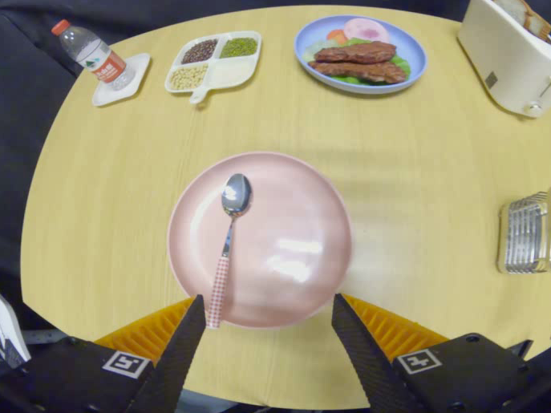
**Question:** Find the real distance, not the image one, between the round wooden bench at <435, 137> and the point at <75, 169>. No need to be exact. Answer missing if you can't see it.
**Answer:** Approx. 581 mm.

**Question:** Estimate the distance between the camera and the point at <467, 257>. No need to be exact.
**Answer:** Approx. 240 mm.

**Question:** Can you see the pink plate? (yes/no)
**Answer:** Yes.

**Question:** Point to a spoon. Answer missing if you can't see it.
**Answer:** <230, 241>

